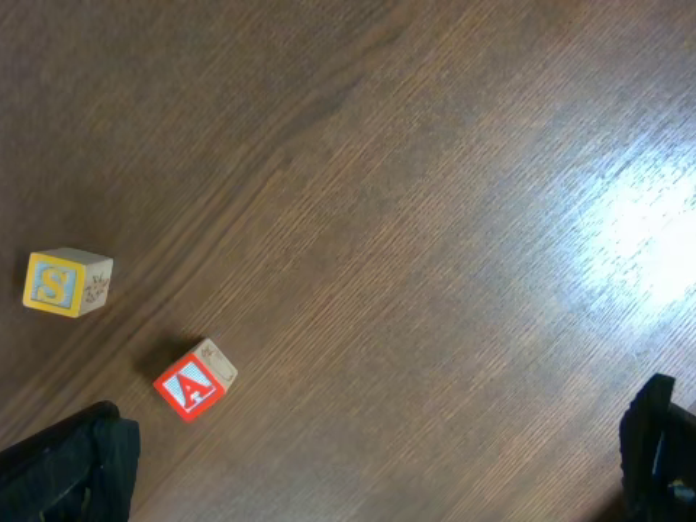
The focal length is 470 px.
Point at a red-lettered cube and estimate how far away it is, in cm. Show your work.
Pixel: (193, 384)
Opposite edges: (180, 360), (215, 401)
Span in pixels = sqrt((215 - 180)^2 + (401 - 360)^2) = 54 px
Real span ≈ 3.0 cm
Distance = focal length * real span / span in pixels = 470 * 3.0 / 54 = 26.1 cm
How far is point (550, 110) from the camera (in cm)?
27.9
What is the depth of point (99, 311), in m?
0.29
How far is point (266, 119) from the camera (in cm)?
27.5
